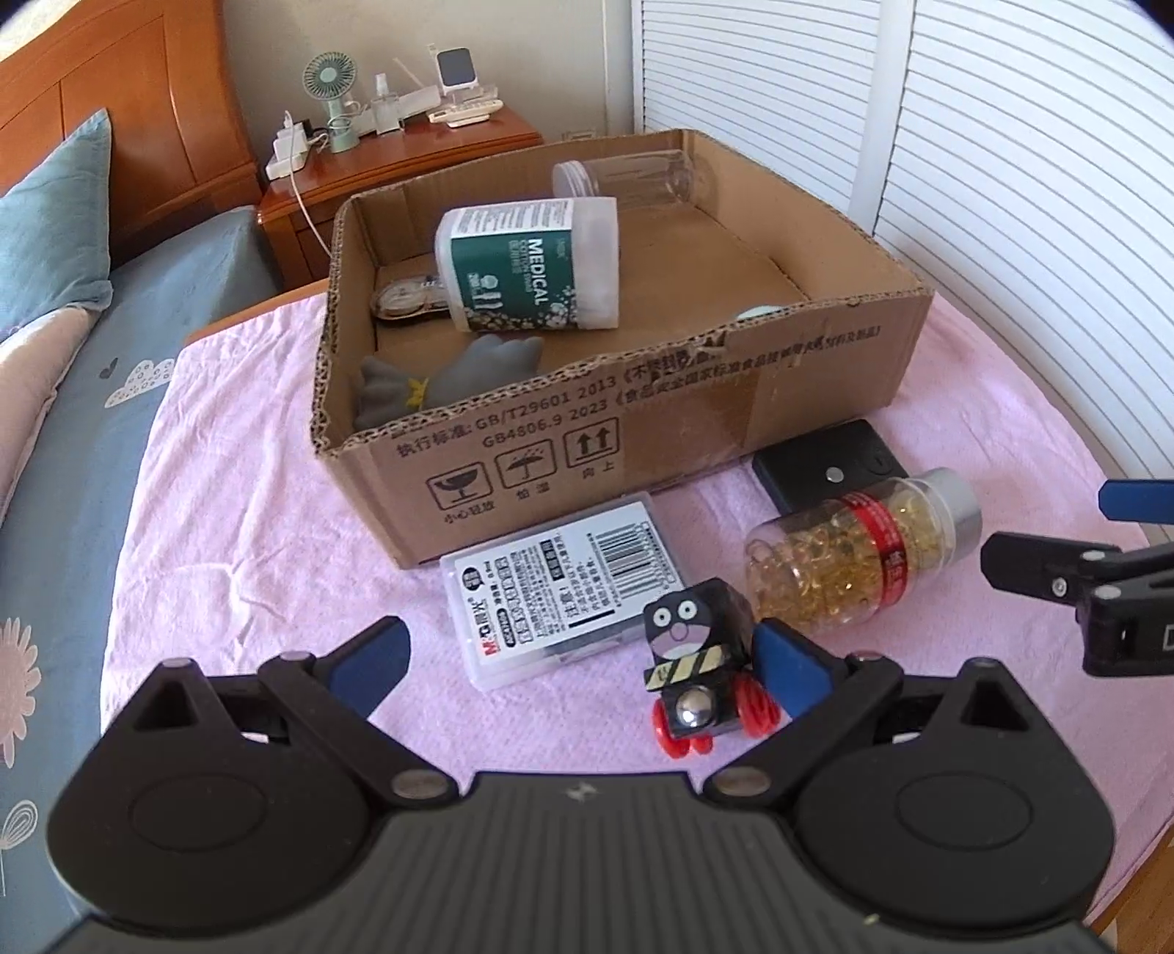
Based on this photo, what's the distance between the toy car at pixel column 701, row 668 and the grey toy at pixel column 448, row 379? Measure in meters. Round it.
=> 0.14m
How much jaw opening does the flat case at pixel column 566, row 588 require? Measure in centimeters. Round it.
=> 5cm
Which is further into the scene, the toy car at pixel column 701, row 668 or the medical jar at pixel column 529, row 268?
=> The medical jar
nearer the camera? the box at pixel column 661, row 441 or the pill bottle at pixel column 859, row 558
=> The pill bottle
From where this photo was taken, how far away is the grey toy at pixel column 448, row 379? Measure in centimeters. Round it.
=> 20cm
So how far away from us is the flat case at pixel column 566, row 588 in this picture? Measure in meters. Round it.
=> 0.19m
